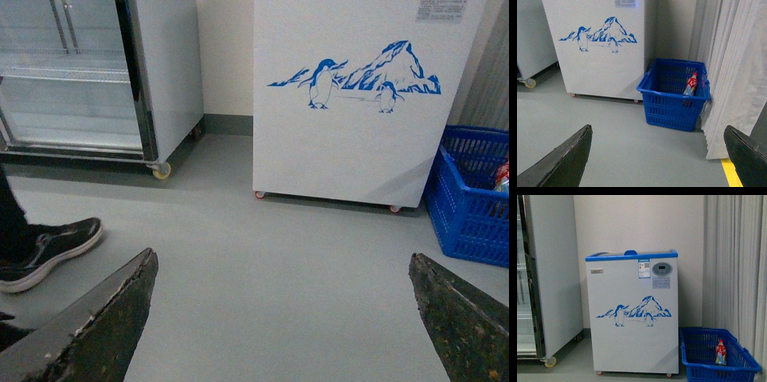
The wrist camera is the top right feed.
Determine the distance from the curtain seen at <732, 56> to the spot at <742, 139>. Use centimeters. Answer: My estimate is 48.7 centimeters.
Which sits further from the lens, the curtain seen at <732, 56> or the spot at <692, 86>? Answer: the spot at <692, 86>
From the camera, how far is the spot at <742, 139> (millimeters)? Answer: Roughly 84 millimeters.
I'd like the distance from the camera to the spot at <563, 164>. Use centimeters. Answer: The spot at <563, 164> sits about 7.1 centimeters away.
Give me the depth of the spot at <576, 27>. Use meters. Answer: I'd estimate 0.790 meters.
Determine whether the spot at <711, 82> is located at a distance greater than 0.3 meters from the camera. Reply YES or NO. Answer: YES
